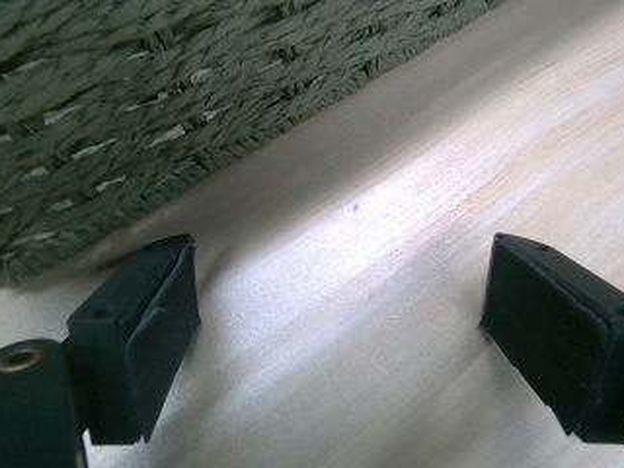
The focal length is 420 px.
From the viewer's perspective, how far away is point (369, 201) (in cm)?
12.0

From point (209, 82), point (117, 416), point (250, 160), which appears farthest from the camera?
point (250, 160)

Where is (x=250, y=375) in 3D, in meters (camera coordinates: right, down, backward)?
(-0.015, 0.034, -0.102)

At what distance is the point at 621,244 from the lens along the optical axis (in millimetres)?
115

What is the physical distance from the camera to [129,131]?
9.3cm

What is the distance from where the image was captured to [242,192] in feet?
0.392

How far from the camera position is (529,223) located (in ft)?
0.389

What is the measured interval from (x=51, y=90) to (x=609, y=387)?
0.104 m

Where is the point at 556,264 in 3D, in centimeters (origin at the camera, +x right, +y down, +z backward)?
(4.5, 0.5, -7.8)

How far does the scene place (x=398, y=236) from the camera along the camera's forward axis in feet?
0.382

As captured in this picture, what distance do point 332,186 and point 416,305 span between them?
0.131ft

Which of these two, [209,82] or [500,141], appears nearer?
[209,82]

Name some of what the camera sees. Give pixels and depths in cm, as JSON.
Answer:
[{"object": "basket wall", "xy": [82, 108], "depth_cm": 8.1}]

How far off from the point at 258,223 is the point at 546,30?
4.64 inches

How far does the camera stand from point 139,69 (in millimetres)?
82

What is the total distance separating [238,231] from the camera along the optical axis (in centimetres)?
11.5

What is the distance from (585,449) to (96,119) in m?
0.123

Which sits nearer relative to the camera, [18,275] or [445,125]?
[18,275]
